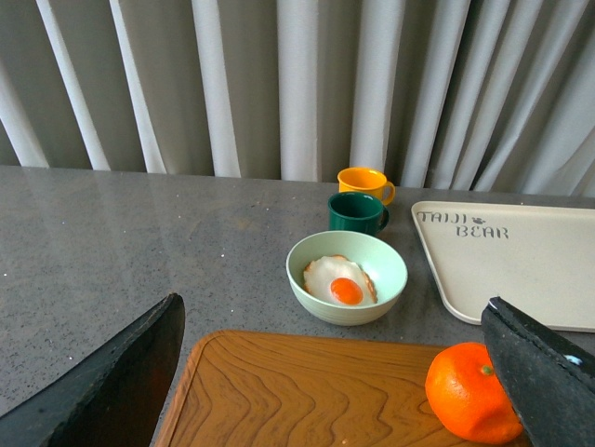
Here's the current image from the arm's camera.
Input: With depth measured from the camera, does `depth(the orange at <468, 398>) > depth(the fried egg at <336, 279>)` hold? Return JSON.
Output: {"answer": "no"}
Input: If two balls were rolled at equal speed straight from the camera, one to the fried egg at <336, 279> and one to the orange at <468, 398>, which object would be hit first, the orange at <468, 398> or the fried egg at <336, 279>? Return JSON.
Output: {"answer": "the orange"}
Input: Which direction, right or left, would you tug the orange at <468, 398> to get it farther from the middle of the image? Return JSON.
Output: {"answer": "right"}
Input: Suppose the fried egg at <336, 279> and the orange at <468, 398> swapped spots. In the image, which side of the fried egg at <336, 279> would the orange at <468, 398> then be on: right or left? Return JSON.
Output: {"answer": "left"}
